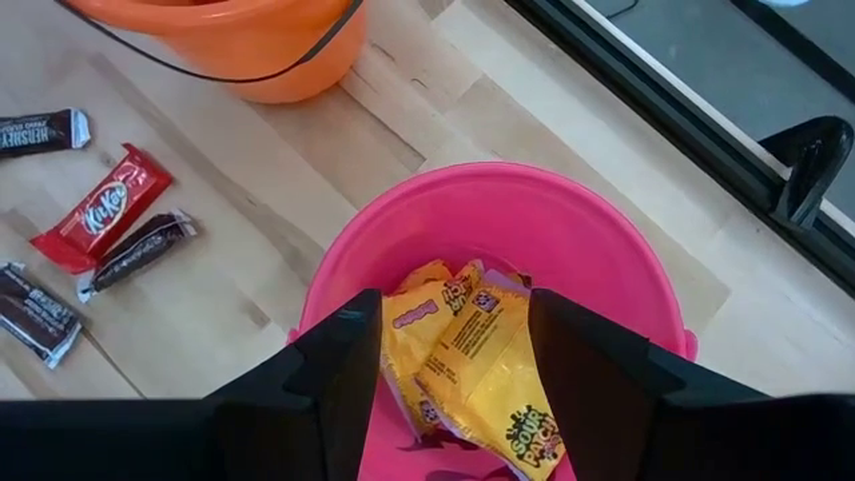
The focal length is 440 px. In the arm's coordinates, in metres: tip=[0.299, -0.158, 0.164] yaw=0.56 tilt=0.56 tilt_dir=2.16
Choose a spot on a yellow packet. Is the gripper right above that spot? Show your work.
Yellow packet: at (476, 378)
Where the gripper would land: (450, 319)
Error right in the image ~ 0.011 m
Error up in the image ~ -0.027 m
Image right, in the arm's axes = (cos(yaw), sin(yaw)) = (cos(0.56), sin(0.56)) = (0.847, 0.531)
Image up, in the arm's axes = (-sin(yaw), cos(yaw)) = (-0.531, 0.847)
Move = error right * image right + error up * image up = 0.011 * (0.847, 0.531) + (-0.027) * (-0.531, 0.847) = (0.024, -0.017) m
Target = tip + move = (0.299, -0.158) + (0.024, -0.017) = (0.323, -0.175) m
Distance to move = sqrt(0.024**2 + (-0.017)**2) = 0.029 m
Lined up (within 0.02 m)? 0.029 >= 0.02, so no
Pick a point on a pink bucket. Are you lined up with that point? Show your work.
Pink bucket: at (500, 213)
Where the gripper would land: (450, 319)
Error right in the image ~ 0.022 m
Error up in the image ~ 0.049 m
Image right, in the arm's axes = (cos(yaw), sin(yaw)) = (cos(0.56), sin(0.56)) = (0.847, 0.531)
Image up, in the arm's axes = (-sin(yaw), cos(yaw)) = (-0.531, 0.847)
Move = error right * image right + error up * image up = 0.022 * (0.847, 0.531) + 0.049 * (-0.531, 0.847) = (-0.007, 0.053) m
Target = tip + move = (0.299, -0.158) + (-0.007, 0.053) = (0.292, -0.105) m
Distance to move = sqrt((-0.007)**2 + 0.053**2) = 0.053 m
Lined up (within 0.02 m)? 0.053 >= 0.02, so no
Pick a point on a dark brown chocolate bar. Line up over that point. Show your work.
Dark brown chocolate bar: at (167, 227)
Where the gripper would land: (450, 319)
Error right in the image ~ -0.173 m
Error up in the image ~ 0.055 m
Image right, in the arm's axes = (cos(yaw), sin(yaw)) = (cos(0.56), sin(0.56)) = (0.847, 0.531)
Image up, in the arm's axes = (-sin(yaw), cos(yaw)) = (-0.531, 0.847)
Move = error right * image right + error up * image up = -0.173 * (0.847, 0.531) + 0.055 * (-0.531, 0.847) = (-0.176, -0.045) m
Target = tip + move = (0.299, -0.158) + (-0.176, -0.045) = (0.123, -0.203) m
Distance to move = sqrt((-0.176)**2 + (-0.045)**2) = 0.182 m
Lined up already (within 0.02 m)? 0.182 >= 0.02, so no
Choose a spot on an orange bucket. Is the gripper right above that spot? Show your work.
Orange bucket: at (274, 47)
Where the gripper would land: (450, 319)
Error right in the image ~ -0.080 m
Error up in the image ~ 0.117 m
Image right, in the arm's axes = (cos(yaw), sin(yaw)) = (cos(0.56), sin(0.56)) = (0.847, 0.531)
Image up, in the arm's axes = (-sin(yaw), cos(yaw)) = (-0.531, 0.847)
Move = error right * image right + error up * image up = -0.080 * (0.847, 0.531) + 0.117 * (-0.531, 0.847) = (-0.130, 0.057) m
Target = tip + move = (0.299, -0.158) + (-0.130, 0.057) = (0.169, -0.101) m
Distance to move = sqrt((-0.130)**2 + 0.057**2) = 0.142 m
Lined up (within 0.02 m)? 0.142 >= 0.02, so no
